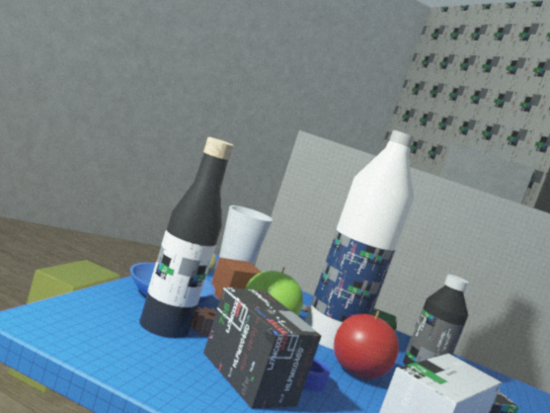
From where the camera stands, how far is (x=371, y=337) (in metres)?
0.675

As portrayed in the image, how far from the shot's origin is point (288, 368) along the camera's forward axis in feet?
1.824

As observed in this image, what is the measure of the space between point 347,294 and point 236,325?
0.728 ft

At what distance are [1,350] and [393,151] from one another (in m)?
0.523

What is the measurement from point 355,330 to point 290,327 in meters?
0.151

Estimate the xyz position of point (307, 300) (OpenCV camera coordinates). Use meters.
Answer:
(0.056, 0.162, 0.958)

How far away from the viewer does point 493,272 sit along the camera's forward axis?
1.200 m

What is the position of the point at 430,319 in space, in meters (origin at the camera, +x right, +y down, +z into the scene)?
(0.217, 0.158, 0.776)

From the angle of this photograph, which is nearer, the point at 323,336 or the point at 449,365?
the point at 449,365

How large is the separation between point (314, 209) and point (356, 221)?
0.568 meters

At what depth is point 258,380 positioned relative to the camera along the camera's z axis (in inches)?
21.41

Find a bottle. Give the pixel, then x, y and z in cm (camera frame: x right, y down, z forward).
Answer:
(364, 240), at (12.1, 4.6, 75.1)

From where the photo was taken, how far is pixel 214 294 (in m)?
0.836

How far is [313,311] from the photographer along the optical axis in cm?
79.2

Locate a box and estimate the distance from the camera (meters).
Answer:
(261, 348), 0.549 meters

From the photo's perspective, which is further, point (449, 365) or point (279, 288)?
point (279, 288)

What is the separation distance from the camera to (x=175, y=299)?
635 mm

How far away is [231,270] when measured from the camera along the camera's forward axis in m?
0.809
